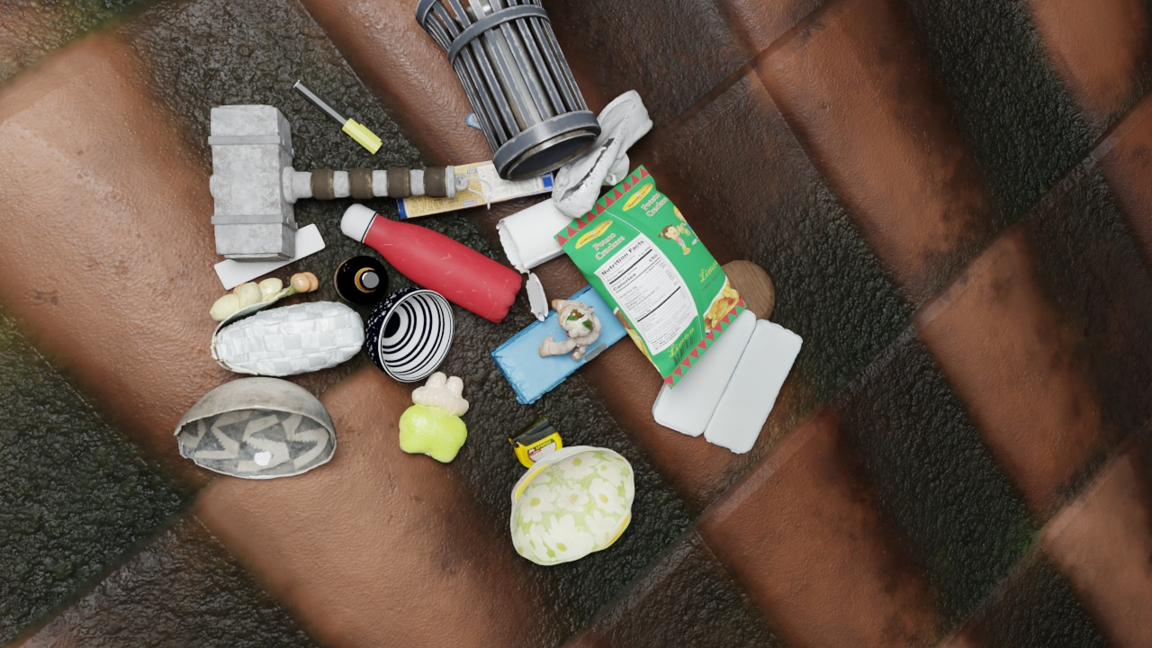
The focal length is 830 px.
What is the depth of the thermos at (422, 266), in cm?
106.5
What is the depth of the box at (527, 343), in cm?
114.9
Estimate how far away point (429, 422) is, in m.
1.071
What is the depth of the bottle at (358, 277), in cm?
98.5
